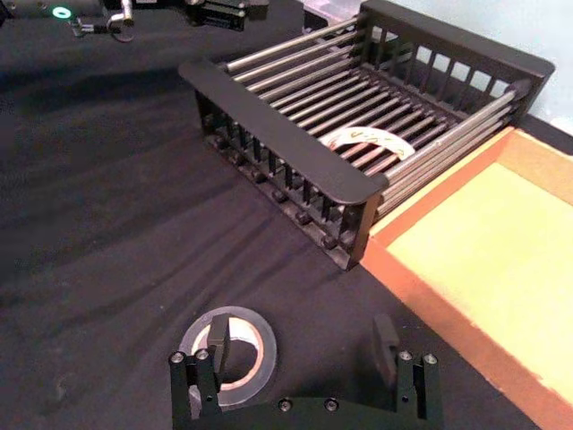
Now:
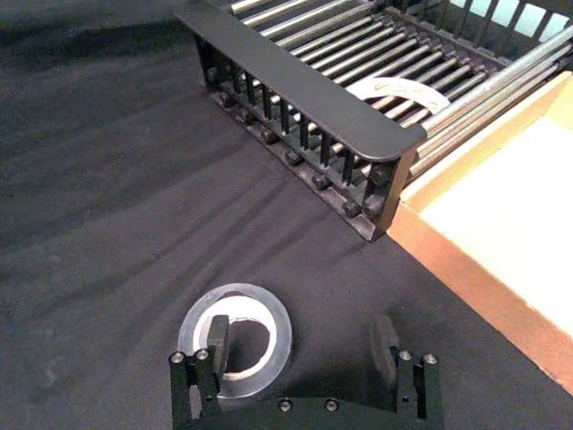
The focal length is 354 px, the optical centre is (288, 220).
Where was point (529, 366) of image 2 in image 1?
[478, 377]
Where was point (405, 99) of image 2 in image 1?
[377, 146]
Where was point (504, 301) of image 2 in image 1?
[455, 321]
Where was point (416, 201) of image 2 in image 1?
[384, 236]
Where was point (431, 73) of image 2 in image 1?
[401, 123]
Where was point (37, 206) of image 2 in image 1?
[46, 236]
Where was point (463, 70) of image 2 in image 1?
[427, 121]
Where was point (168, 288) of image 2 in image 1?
[167, 311]
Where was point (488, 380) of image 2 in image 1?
[444, 389]
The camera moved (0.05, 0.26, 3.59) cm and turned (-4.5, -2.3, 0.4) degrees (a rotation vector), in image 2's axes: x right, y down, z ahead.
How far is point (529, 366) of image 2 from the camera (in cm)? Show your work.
In image 1: (478, 377)
Lens distortion: small
With the camera's turn undone = (478, 377) rotated by (4.5, 2.3, -0.4) degrees = (491, 347)
Parallax in x = 491 - 529 = -38 px
Pixels from centre = 491 - 288 = 203 px
Depth = (focal length * move right - pixels from centre * move ahead) / parallax = (354 * 0.05 - 203 * 3.59) / (-38) = (17.7 - 728.77) / (-38) = -711.07 / (-38) = 18.7 cm
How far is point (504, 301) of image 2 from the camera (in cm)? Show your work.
In image 1: (455, 321)
Lens distortion: small
With the camera's turn undone = (455, 321) rotated by (4.5, 2.3, -0.4) degrees = (470, 292)
Parallax in x = 470 - 504 = -34 px
Pixels from centre = 470 - 288 = 182 px
Depth = (focal length * move right - pixels from centre * move ahead) / parallax = (354 * 0.05 - 182 * 3.59) / (-34) = (17.7 - 653.38) / (-34) = -635.68 / (-34) = 18.7 cm
